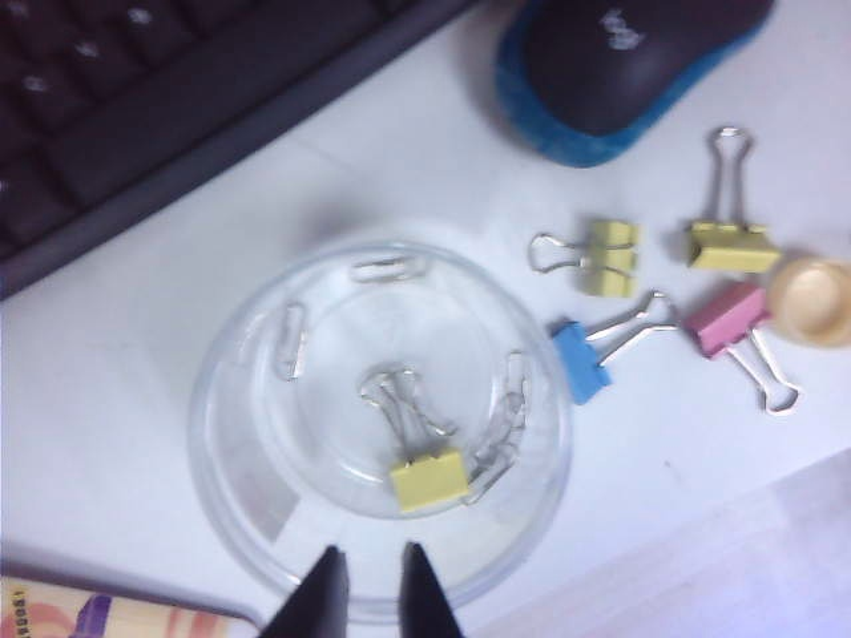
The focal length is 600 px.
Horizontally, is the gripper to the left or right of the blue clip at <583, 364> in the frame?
left
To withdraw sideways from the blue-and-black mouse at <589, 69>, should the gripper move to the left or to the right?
left
